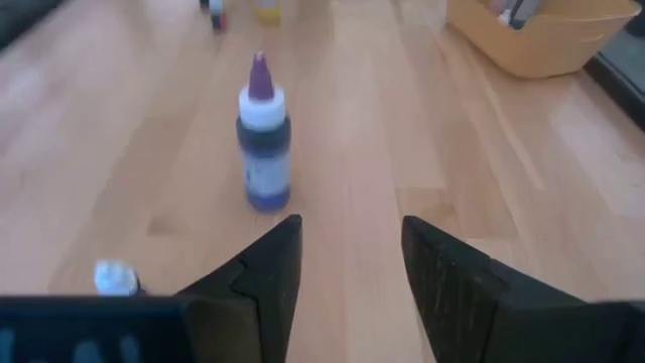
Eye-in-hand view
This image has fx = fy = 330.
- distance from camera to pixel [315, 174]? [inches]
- around 10.8 in
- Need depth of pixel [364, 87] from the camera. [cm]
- around 36.1 cm
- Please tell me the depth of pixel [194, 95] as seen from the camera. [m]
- around 0.332 m
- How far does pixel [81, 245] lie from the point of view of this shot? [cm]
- around 21.9 cm
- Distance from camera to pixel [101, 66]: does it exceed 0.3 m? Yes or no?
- yes
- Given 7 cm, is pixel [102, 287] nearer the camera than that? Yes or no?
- no
